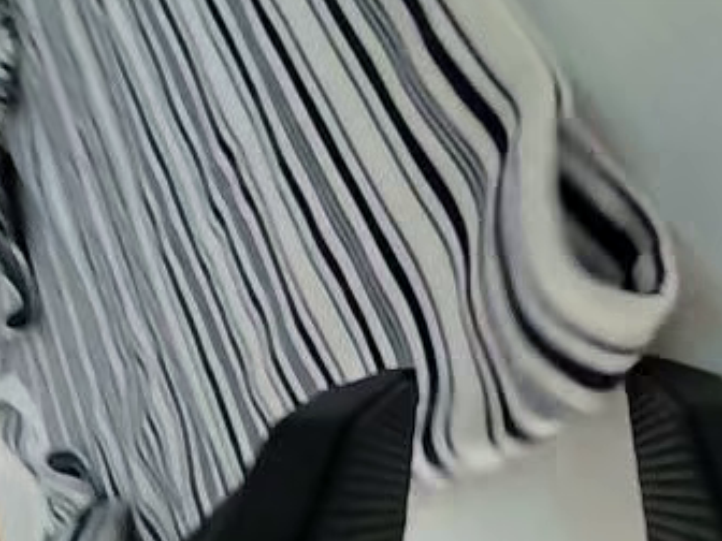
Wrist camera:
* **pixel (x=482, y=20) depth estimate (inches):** 5
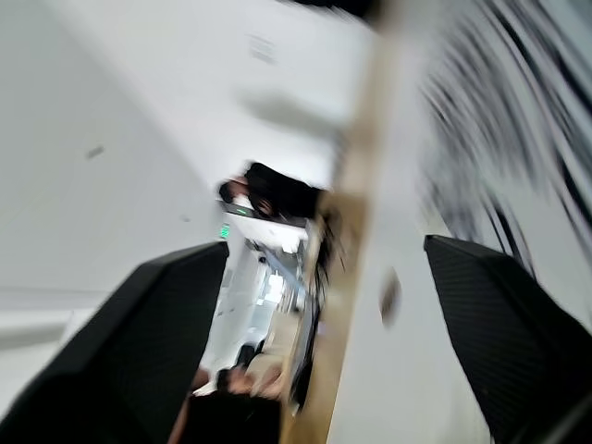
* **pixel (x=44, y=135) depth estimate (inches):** 56
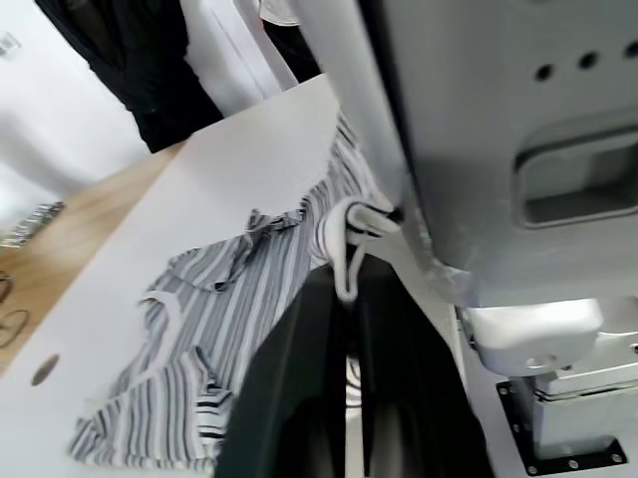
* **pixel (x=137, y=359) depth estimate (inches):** 13
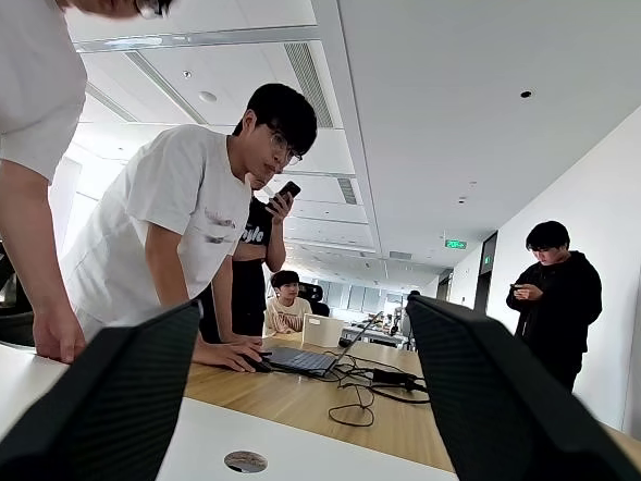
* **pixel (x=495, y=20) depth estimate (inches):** 66
